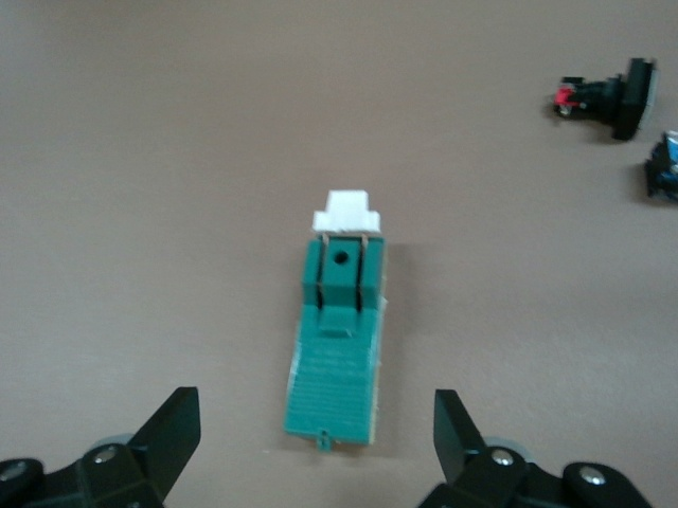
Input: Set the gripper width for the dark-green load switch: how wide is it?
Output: 4.4 cm
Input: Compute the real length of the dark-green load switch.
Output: 14.1 cm
